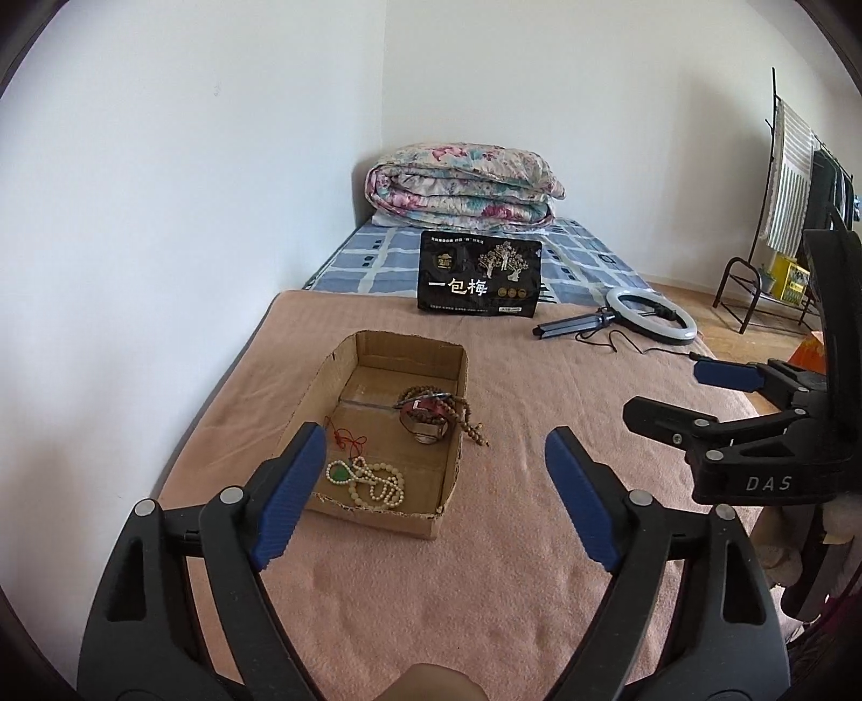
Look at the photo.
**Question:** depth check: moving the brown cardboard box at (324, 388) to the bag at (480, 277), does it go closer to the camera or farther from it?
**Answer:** Farther.

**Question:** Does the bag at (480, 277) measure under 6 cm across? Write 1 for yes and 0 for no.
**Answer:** 0

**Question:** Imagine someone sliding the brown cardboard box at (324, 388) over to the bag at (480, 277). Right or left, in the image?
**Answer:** Right.

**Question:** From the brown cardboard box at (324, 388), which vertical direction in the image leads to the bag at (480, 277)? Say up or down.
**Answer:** Up.

